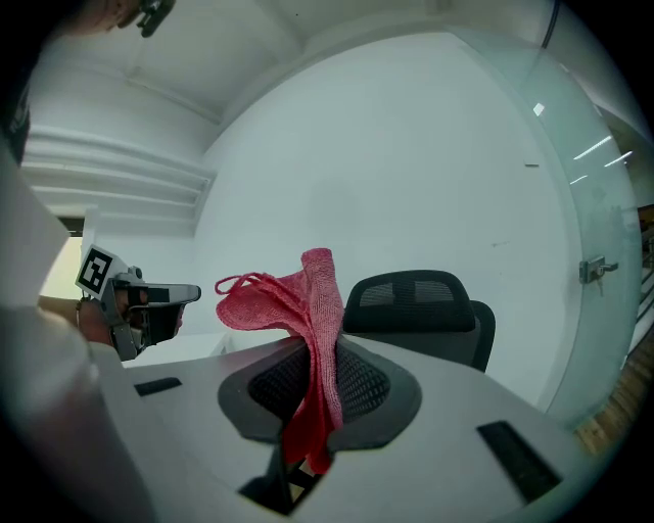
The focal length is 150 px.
What distance is the pink-red knitted cloth near x=301, y=305 from the camera at? Round it. Answer in a sentence. The pink-red knitted cloth near x=301, y=305 sits about 4 inches away.
How far is pixel x=266, y=316 from where the picture was taken? Round it. Tell me briefly. 4 inches from the camera.
Need the farther of pixel x=221, y=132 and pixel x=370, y=362 from the camera. Answer in a sentence. That's pixel x=221, y=132.
At what distance from the camera does pixel x=293, y=354 appear? Round it. Tell me briefly. 3 inches, roughly.
Looking at this photo, what's the depth of pixel x=218, y=269? Round it. Answer in a sentence. Pixel x=218, y=269 sits about 40 inches away.
